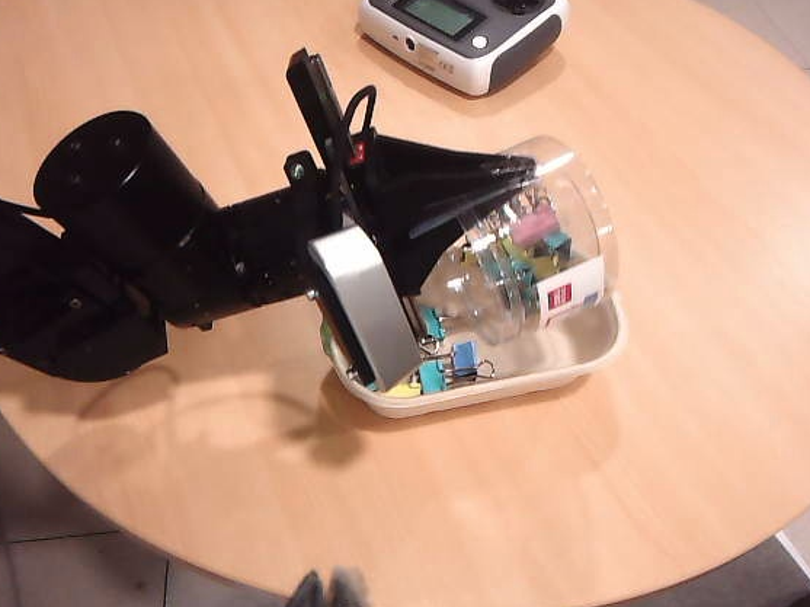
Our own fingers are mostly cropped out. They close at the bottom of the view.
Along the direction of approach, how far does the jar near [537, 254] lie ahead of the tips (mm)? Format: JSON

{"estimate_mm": 244}

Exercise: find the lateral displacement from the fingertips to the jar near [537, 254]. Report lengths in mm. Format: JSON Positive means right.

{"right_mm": 82}

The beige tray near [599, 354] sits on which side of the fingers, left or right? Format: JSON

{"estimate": "right"}

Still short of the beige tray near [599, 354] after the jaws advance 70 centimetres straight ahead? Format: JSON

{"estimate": false}

